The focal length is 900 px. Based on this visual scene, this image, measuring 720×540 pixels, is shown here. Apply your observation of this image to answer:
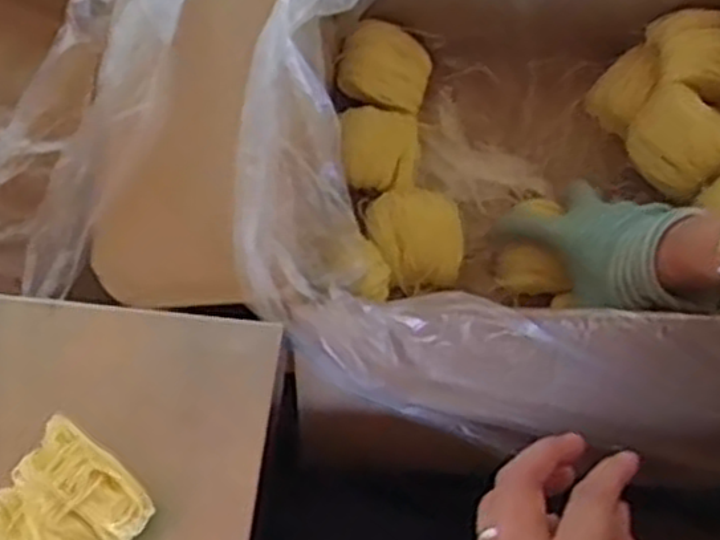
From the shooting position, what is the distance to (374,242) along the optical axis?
0.630 meters

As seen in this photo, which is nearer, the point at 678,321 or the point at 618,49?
the point at 678,321

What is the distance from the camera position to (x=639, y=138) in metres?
0.638

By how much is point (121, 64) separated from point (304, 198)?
0.528 ft

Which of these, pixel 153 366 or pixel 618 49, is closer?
pixel 153 366

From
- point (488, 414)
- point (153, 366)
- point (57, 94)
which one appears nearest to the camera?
point (153, 366)

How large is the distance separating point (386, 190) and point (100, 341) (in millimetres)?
256

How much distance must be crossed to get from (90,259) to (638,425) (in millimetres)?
352

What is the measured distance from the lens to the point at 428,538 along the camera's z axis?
528mm

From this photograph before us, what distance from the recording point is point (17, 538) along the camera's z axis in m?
0.419

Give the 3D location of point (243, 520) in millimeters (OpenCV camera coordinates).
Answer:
(-60, 128, 458)

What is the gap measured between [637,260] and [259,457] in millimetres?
248

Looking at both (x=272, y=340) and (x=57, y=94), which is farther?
(x=57, y=94)

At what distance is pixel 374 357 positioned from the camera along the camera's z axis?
1.660 feet

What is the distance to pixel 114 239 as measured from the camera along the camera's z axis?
56.1 cm

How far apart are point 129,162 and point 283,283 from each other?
13.8cm

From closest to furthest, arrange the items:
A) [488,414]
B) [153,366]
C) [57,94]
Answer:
1. [153,366]
2. [488,414]
3. [57,94]

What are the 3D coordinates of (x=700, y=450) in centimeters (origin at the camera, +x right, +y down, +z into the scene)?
(21.5, 11.3, 55.6)

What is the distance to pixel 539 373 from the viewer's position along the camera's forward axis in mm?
520

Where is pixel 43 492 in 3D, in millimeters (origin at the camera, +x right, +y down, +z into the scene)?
(-148, 104, 422)

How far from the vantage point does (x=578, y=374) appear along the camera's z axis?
0.519 meters

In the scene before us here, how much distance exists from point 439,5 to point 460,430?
12.61 inches

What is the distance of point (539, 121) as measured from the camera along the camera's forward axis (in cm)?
70.2
